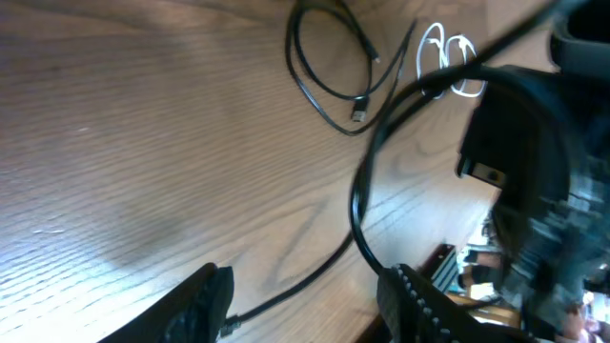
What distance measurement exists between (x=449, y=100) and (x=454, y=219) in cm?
22.7

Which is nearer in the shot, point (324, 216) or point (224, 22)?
point (224, 22)

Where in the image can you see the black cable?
(357, 194)

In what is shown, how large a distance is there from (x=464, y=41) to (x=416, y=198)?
1.143 ft

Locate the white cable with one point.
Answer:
(446, 58)

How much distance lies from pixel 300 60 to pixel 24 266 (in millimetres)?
258

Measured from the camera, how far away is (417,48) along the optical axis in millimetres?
472

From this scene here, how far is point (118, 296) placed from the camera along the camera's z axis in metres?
0.20

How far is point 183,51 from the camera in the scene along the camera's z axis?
224mm

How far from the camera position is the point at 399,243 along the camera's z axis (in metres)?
0.45

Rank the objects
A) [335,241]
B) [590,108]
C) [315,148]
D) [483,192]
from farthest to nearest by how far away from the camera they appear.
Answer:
[483,192]
[335,241]
[315,148]
[590,108]

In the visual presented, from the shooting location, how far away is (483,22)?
0.69 meters

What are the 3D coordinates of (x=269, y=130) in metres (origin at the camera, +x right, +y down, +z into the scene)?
(-0.034, -0.038, 0.281)

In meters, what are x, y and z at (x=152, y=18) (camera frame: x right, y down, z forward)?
(-0.105, -0.104, 0.208)

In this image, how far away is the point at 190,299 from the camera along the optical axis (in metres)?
0.07

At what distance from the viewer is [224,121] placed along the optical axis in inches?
9.81

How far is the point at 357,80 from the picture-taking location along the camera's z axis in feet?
1.21

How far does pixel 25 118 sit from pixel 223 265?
0.16 meters

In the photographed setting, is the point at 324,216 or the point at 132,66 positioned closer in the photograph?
the point at 132,66
